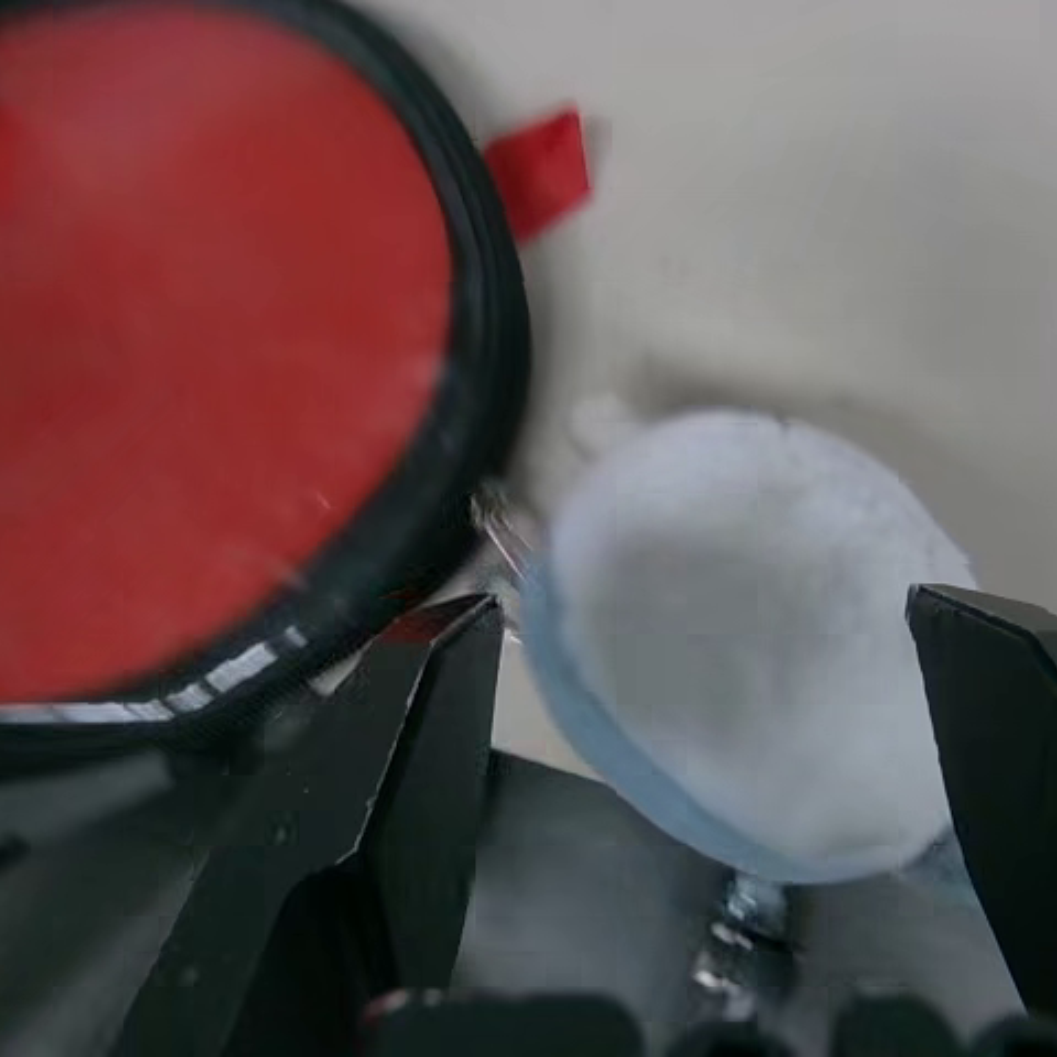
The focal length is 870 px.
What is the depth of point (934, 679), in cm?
9.9
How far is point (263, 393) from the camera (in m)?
0.191
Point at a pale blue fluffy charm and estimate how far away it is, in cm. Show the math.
Position in the image: (738, 650)
Opposite edges: (717, 860), (765, 415)
Apparent size = √((765 − 717)² + (860 − 415)²) = 448 px
True size ≈ 6.9 cm
Depth = focal length × true size ÷ apparent size = 870 × 6.9 ÷ 448 = 13.4 cm
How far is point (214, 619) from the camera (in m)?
0.183
